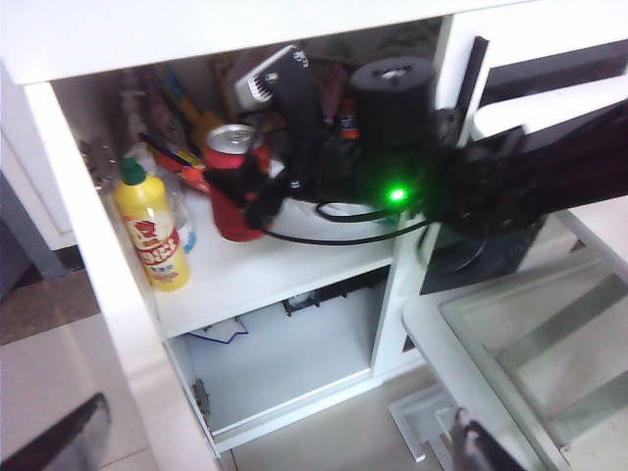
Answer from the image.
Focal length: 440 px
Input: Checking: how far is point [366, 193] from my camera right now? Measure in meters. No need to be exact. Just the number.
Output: 0.36
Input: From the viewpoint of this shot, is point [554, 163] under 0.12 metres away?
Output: no
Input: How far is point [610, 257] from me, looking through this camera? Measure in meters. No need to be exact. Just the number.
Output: 0.39
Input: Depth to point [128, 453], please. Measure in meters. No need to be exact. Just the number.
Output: 0.97
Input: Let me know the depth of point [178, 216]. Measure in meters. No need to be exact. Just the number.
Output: 0.72
